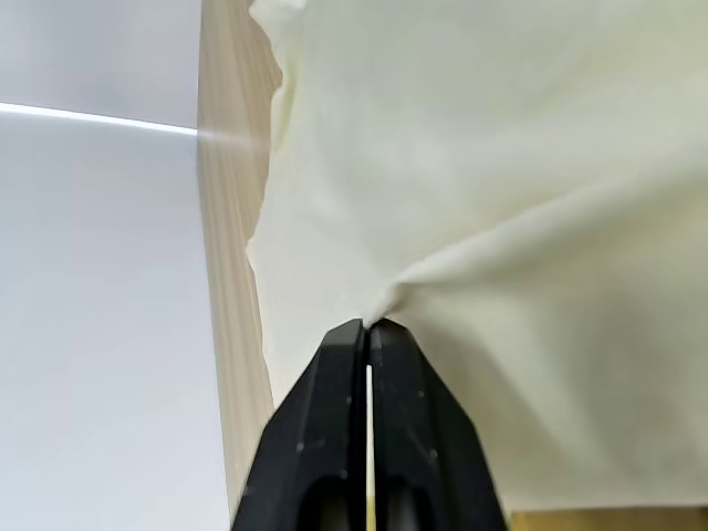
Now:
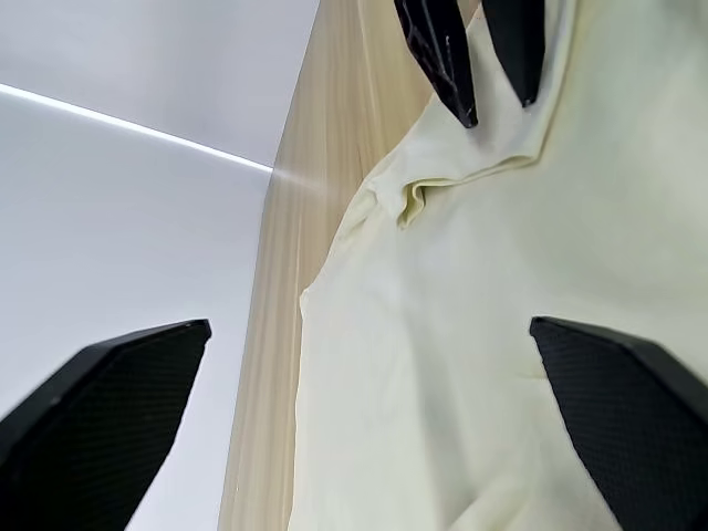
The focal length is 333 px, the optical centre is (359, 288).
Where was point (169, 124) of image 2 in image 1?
[74, 97]
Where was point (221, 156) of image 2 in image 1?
[141, 124]
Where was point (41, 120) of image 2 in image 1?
out of view
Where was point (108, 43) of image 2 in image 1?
out of view
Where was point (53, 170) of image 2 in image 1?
out of view
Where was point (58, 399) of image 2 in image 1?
on the gripper
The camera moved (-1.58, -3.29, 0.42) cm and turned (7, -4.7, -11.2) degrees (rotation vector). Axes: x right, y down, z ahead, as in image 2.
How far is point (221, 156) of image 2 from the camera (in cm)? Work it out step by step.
Match in image 1: (141, 124)
Lens distortion: small
Without the rotation = (141, 124) rotated by (-7, 4.7, 11.2) degrees = (217, 145)
Parallax in y = 145 - 156 = -11 px
Pixels from centre = 145 - 288 = -143 px
Depth = (focal length * move down - pixels from centre * move ahead) / parallax = (333 * (-3.29) - (-143) * 0.42) / (-11) = (-1095.57 - (-60.06)) / (-11) = -1035.51 / (-11) = 94.1 cm
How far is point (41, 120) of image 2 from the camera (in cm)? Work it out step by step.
Match in image 1: out of view, so can't triangulate
Depth ≈ 76.5 cm
